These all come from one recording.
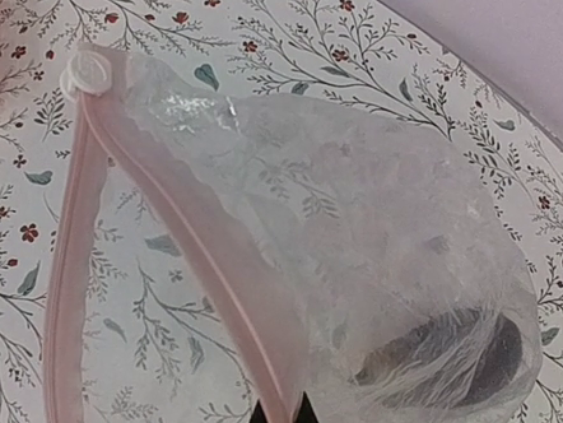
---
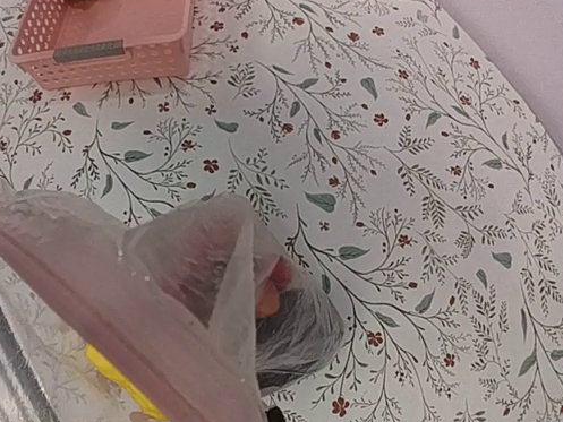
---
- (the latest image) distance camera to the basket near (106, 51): 34.0 cm.
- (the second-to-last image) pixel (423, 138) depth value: 39.1 cm.
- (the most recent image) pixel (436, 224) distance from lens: 40.0 cm.
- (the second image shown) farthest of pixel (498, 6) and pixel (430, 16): Pixel (430, 16).
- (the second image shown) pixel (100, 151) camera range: 39.1 cm.
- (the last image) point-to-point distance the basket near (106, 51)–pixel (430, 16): 44.0 cm.
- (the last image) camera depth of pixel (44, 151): 38.6 cm.
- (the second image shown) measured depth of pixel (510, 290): 38.7 cm.
